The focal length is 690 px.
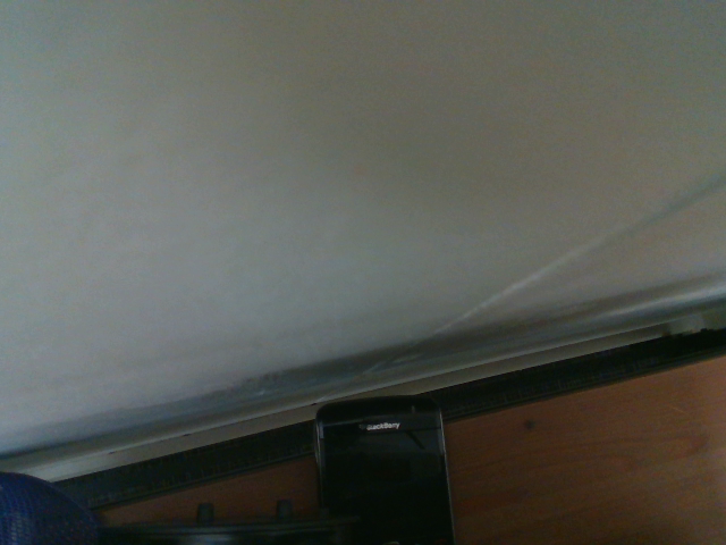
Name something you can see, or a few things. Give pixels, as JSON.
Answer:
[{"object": "glossy black phone", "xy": [383, 467]}]

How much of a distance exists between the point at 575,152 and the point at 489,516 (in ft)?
0.552

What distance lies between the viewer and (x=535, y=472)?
0.319 metres

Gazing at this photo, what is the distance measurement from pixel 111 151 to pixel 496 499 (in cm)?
22.3

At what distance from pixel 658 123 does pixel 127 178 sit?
23.5cm

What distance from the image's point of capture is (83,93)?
264mm

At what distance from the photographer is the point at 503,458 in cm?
31.7

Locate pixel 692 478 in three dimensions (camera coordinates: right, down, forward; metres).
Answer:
(0.156, 0.101, 0.330)

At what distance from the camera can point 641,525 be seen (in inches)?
12.76

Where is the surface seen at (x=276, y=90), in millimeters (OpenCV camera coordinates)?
(-35, -69, 272)

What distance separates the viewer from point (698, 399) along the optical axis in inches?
13.28

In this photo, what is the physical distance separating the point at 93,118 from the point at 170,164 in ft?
0.108

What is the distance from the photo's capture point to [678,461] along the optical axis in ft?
1.083

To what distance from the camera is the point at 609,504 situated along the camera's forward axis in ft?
1.058

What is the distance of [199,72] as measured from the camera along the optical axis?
26.5 centimetres
